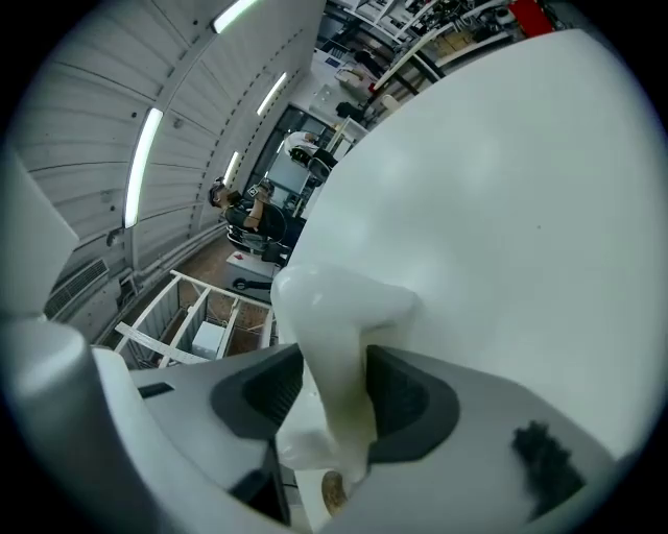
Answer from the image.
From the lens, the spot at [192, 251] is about 2.3 m away.
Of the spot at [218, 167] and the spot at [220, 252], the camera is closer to the spot at [218, 167].
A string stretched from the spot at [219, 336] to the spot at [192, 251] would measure 2.2 m.
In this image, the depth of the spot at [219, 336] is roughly 1.2 m.
